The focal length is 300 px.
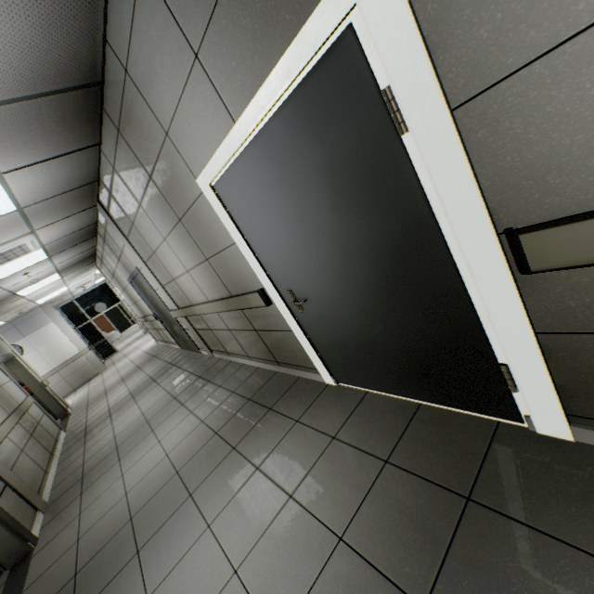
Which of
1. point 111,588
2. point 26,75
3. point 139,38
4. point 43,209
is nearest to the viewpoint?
point 139,38

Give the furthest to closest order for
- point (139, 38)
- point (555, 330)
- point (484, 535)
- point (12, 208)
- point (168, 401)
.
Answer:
point (168, 401)
point (12, 208)
point (139, 38)
point (484, 535)
point (555, 330)

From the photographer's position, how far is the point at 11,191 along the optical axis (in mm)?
3227

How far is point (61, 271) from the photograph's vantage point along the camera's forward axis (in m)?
7.85

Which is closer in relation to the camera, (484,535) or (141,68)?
(484,535)

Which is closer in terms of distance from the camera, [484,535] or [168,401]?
[484,535]

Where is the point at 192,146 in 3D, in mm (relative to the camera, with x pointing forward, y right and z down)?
(2201, -774, -1118)

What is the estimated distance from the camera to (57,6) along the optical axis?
1742 millimetres

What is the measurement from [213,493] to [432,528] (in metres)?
1.78

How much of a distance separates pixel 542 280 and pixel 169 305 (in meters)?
5.91

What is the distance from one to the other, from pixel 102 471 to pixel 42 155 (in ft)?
12.7

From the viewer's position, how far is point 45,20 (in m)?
1.78

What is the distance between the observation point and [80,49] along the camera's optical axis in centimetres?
209

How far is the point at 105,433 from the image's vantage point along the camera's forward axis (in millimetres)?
5227

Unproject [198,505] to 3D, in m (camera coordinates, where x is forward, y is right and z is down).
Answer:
(2.44, -0.81, 1.71)

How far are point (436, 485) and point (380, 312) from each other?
38.8 inches

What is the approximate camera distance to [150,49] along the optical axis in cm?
189

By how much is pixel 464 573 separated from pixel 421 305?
117 centimetres

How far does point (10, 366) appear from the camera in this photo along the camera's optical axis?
7.54 meters

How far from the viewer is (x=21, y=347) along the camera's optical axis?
34.6 feet

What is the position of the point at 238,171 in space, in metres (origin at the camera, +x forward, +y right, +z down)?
(1.98, -0.39, -0.84)

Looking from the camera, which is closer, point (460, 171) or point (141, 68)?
point (460, 171)

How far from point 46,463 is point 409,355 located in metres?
6.19
